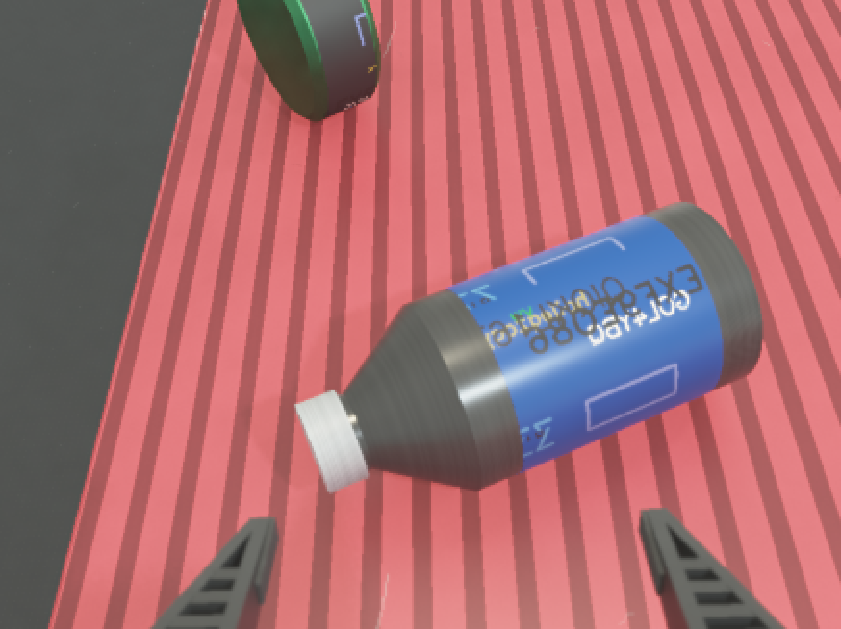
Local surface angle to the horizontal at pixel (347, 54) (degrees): 85
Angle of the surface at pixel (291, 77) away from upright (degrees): 0
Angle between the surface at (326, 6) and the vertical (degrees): 35
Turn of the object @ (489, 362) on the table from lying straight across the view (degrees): 23
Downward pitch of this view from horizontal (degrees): 48
